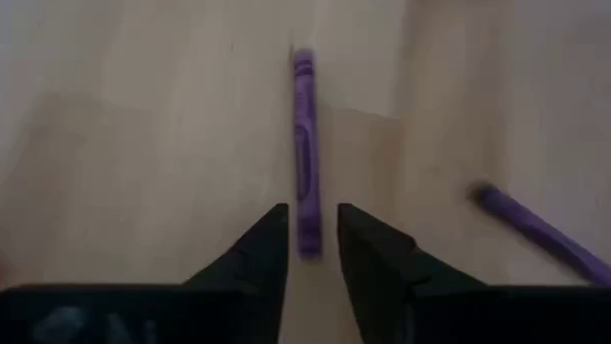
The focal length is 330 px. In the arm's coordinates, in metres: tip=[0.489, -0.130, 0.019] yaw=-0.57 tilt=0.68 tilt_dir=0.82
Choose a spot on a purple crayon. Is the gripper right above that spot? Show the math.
Purple crayon: pixel (308, 216)
Where the gripper would land: (312, 226)
Gap right in the picture ≈ -0.001 m
Gap up in the picture ≈ 0.004 m
Picture right, in the arm's axes = (cos(yaw), sin(yaw)) = (cos(-0.57), sin(-0.57)) = (0.842, -0.540)
Picture up, in the arm's axes = (-sin(yaw), cos(yaw)) = (0.540, 0.842)
Move = gap right × picture right + gap up × picture up = -0.001 × (0.842, -0.540) + 0.004 × (0.540, 0.842) = (0.001, 0.004) m
Goal = tip + move = (0.489, -0.130) + (0.001, 0.004) = (0.490, -0.126) m
Distance to move = √(0.001² + 0.004²) = 0.004 m
Lined up (within 0.02 m)? 0.004 < 0.02, so yes
